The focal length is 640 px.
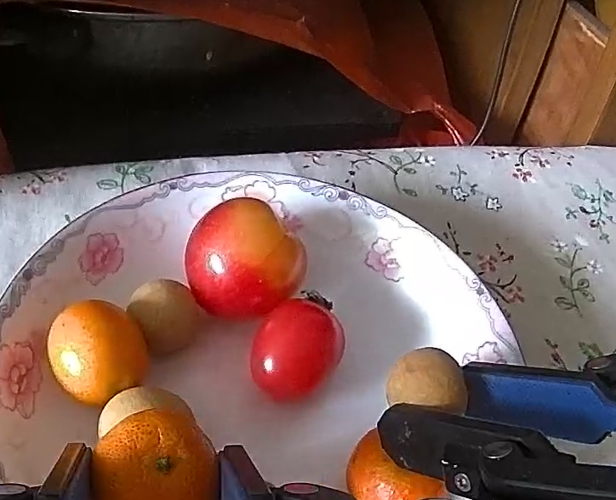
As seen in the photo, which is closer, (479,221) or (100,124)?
(479,221)

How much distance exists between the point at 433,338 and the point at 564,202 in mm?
141

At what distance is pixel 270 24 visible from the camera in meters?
0.329

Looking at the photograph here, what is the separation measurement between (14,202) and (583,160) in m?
0.309

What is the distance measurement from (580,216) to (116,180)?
0.786 feet

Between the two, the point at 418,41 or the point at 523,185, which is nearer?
the point at 523,185

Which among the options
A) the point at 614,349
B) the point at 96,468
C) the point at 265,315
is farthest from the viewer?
the point at 614,349

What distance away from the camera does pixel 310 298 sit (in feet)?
0.736

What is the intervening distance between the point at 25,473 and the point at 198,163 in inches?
7.27

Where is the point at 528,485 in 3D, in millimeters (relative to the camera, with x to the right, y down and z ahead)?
(47, 46, 118)

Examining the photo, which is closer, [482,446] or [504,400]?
[482,446]

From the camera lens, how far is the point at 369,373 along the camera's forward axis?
0.231m

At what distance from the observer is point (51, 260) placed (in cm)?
21.4

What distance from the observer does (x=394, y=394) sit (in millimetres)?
180

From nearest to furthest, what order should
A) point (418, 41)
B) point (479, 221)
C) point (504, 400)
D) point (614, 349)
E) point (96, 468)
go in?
point (96, 468) → point (504, 400) → point (614, 349) → point (479, 221) → point (418, 41)

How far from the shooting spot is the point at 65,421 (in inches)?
7.48

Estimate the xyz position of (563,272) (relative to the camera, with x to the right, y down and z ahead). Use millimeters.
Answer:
(126, 8, 293)

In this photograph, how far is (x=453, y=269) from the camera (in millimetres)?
240

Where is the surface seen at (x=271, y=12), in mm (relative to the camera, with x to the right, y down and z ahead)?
(-15, -130, 332)

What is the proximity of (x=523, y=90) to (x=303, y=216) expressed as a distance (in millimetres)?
274

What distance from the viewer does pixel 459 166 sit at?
32.8 cm

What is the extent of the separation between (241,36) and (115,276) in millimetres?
198

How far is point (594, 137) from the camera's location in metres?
0.367
